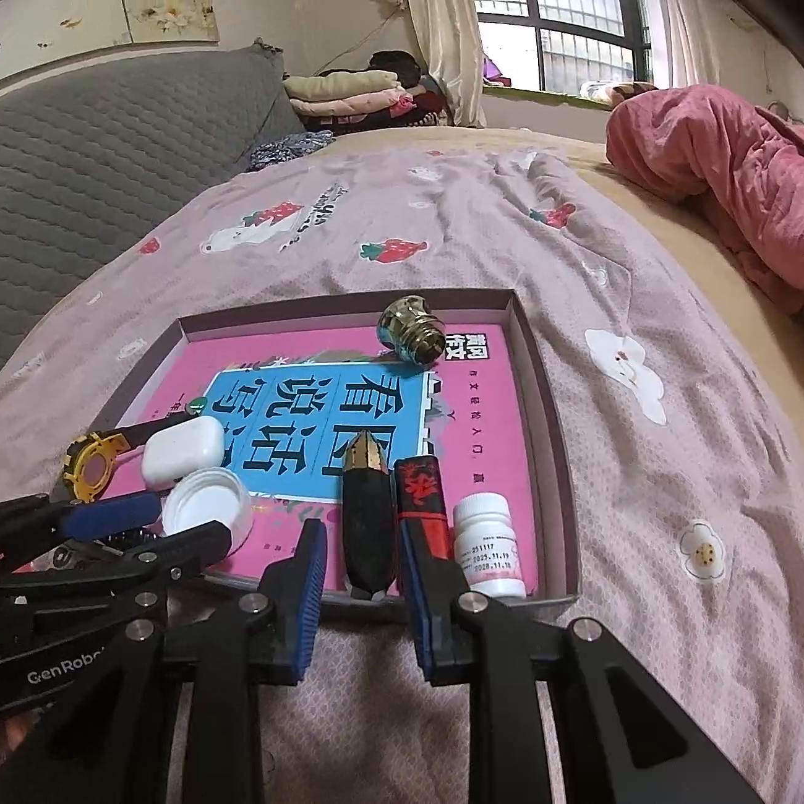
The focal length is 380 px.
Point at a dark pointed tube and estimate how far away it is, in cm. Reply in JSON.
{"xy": [368, 526], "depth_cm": 15.9}
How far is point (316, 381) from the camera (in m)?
0.264
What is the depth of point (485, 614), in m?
0.073
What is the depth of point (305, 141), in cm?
106.8
